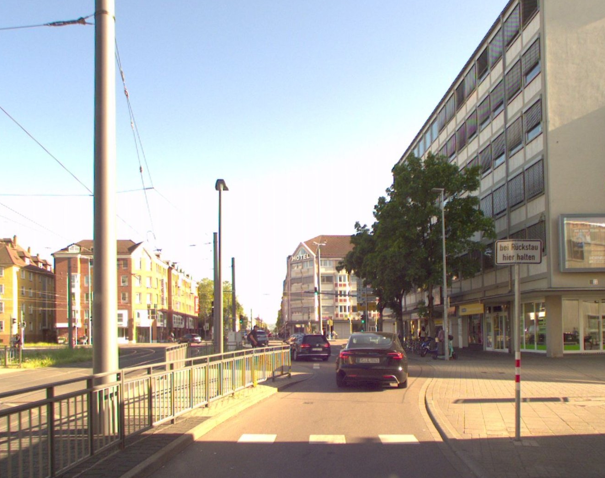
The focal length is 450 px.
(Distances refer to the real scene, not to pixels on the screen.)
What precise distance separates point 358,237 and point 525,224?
508 inches

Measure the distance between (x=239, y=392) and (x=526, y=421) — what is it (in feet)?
19.3

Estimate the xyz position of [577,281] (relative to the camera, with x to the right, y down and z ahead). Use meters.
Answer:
(13.42, 2.16, 22.23)

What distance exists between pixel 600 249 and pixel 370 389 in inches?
680

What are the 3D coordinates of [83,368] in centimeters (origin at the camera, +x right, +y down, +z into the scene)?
(-954, 551, 1850)

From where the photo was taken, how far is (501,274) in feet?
90.3

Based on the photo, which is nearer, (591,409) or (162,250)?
(591,409)

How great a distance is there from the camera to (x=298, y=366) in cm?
1837

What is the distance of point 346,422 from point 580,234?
20.1m

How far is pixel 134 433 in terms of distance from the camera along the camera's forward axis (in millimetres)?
5313

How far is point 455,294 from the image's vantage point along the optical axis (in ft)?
112

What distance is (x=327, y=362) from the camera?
21.5 metres

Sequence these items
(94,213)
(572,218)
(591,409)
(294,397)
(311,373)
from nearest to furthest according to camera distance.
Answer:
(94,213) → (591,409) → (294,397) → (311,373) → (572,218)

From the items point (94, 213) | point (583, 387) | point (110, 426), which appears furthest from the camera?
point (583, 387)

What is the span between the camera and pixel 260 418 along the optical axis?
287 inches

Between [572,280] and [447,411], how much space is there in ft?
59.0

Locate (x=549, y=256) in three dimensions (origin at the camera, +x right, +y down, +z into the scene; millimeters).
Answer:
(12211, 982, 22693)

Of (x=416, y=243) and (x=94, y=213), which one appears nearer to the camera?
(x=94, y=213)

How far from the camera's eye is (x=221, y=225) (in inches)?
386

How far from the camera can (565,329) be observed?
23.5m

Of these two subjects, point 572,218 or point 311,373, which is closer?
point 311,373

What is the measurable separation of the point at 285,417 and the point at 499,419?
3573 millimetres

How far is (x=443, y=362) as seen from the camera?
19893 millimetres
